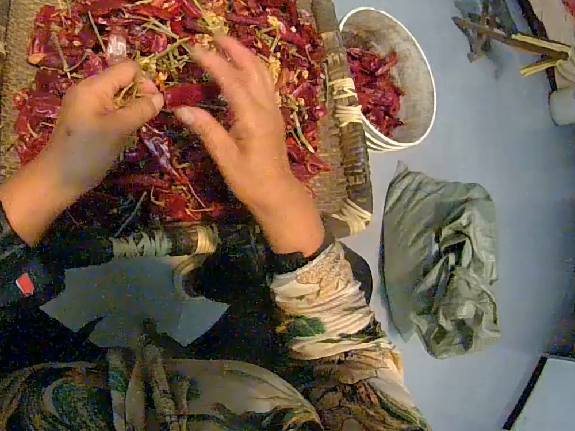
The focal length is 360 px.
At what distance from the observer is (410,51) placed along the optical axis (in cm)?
72.1

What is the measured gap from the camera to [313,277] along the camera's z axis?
342 millimetres

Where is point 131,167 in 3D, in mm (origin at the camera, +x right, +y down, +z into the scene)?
(-189, -57, 400)

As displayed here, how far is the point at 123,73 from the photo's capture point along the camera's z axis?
0.779ft

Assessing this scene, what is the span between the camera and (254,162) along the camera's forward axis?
0.970 ft

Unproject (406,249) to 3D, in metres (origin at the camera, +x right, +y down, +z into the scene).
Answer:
(0.344, 0.102, 0.978)

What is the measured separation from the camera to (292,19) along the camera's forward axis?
19.26 inches

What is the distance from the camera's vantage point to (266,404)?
0.825 feet

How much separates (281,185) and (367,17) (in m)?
0.58

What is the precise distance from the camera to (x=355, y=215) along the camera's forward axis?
0.54 metres

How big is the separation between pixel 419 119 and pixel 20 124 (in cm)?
77.8

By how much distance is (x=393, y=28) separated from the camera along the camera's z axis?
68.8 centimetres

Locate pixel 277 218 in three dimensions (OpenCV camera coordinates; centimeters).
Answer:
(-0.9, 0.3, 32.1)

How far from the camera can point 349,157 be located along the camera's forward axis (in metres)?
0.56
